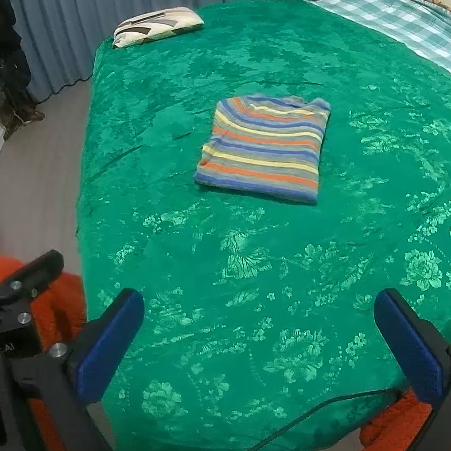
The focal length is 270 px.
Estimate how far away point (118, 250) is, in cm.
34.8
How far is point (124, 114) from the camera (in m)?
0.557
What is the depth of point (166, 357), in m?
0.261
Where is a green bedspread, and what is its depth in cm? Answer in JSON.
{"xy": [439, 196], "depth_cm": 38.1}
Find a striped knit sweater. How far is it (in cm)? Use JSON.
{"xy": [264, 145], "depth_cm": 46.5}
